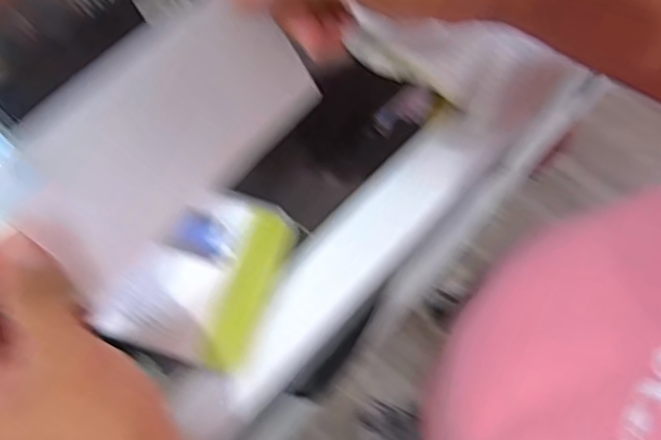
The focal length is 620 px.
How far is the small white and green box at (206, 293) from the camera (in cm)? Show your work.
Edges: (232, 195), (161, 354)
Actual size ≈ 9.5 cm
Apparent size = √((232 − 161)² + (354 − 195)²) = 174 px
Distance = focal length × actual size ÷ apparent size = 620 × 9.5 ÷ 174 = 33.9 cm
